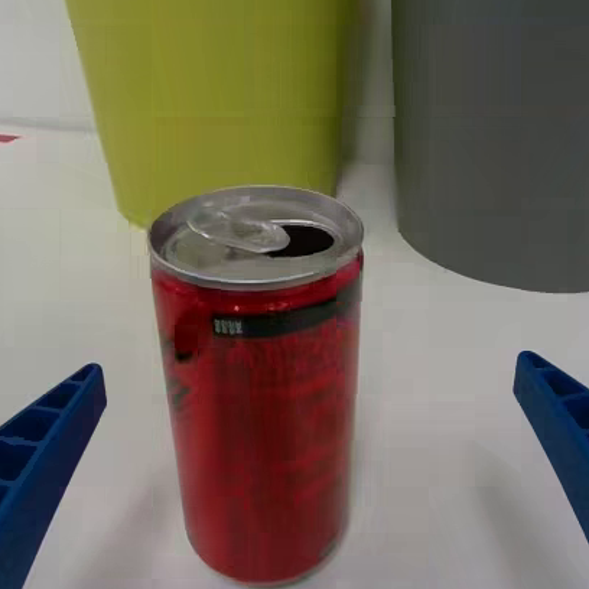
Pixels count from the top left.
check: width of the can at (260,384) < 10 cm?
Yep
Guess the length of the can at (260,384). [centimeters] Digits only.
11.1
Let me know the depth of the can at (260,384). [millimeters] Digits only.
127
